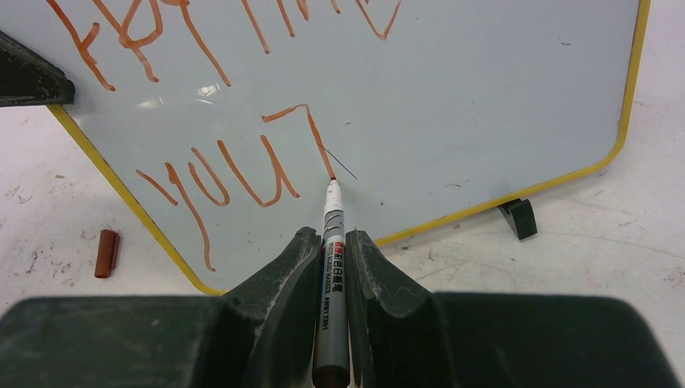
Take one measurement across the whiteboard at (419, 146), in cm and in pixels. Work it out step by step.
True span ≈ 31.3 cm
Opposite edges: (81, 146), (619, 146)
Span in pixels = 619 − 81 = 538 px
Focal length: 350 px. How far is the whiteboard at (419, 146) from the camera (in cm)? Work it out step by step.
Depth = focal length × true span ÷ span in pixels = 350 × 31.3 ÷ 538 = 20.4 cm
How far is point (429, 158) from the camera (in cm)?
20.9
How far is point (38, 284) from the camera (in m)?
0.302
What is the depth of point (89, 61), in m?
0.154
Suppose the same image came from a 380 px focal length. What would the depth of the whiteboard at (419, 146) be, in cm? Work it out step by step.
Depth = focal length × true span ÷ span in pixels = 380 × 31.3 ÷ 538 = 22.1 cm
